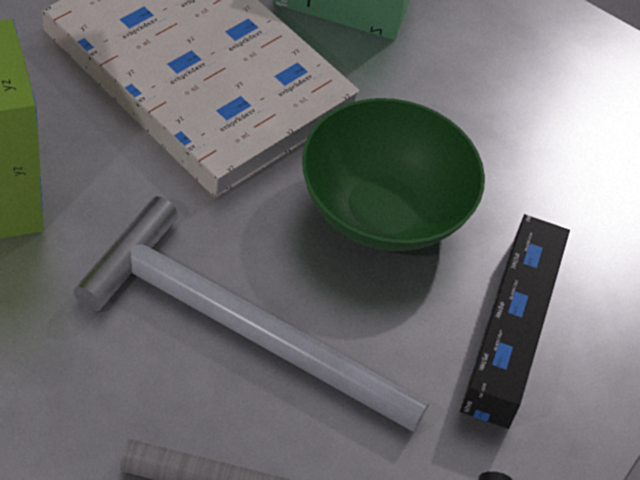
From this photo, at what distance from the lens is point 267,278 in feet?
3.83

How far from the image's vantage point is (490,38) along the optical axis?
1.36 meters

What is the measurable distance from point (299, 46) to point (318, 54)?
1.9 cm

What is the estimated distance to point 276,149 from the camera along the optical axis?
1233 millimetres

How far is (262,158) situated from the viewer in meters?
1.23

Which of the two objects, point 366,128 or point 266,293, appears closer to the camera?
point 266,293

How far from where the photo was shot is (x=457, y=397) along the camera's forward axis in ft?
3.68

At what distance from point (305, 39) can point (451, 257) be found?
0.27 metres

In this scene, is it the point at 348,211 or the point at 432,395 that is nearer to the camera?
the point at 432,395

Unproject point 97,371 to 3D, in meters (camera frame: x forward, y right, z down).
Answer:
(1.096, -0.172, 0.102)

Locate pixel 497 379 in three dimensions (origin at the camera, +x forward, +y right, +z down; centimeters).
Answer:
(109.0, 13.7, 10.7)

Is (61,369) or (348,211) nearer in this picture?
(61,369)

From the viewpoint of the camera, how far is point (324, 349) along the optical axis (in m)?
1.10

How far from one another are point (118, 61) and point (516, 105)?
0.37 meters

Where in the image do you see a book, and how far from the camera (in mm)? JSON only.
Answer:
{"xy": [204, 78], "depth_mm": 1252}

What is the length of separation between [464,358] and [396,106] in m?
0.23

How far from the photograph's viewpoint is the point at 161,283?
1.13 metres

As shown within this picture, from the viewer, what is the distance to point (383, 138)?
1.24 m

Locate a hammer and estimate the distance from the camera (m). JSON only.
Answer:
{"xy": [235, 314], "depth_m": 1.114}
